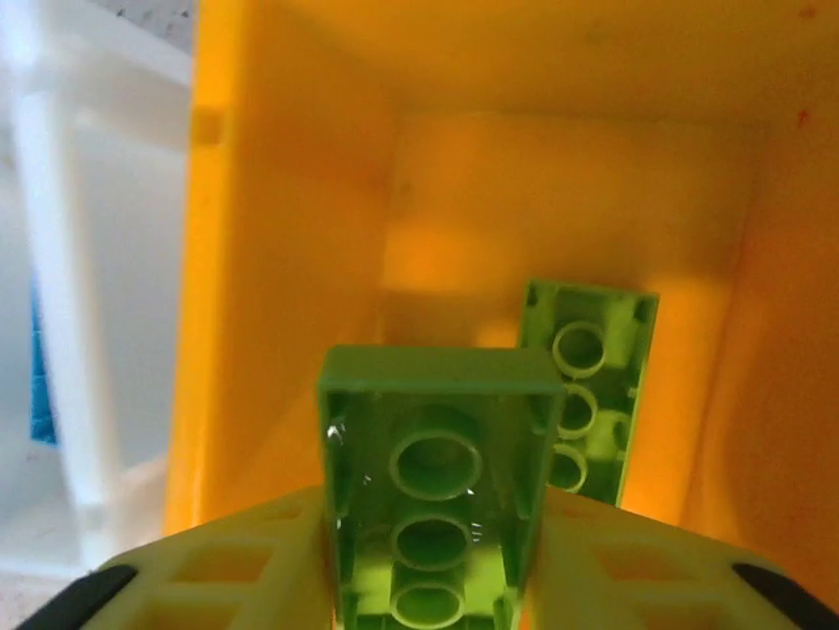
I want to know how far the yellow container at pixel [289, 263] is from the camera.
approx. 0.106 m
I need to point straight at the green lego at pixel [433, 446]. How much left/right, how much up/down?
0.000 m to the right / 0.023 m up
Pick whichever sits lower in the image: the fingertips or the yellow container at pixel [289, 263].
the fingertips
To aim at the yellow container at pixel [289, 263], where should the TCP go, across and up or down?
0.029 m to the left / 0.036 m up
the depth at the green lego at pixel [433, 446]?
approx. 0.074 m
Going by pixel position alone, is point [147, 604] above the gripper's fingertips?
no
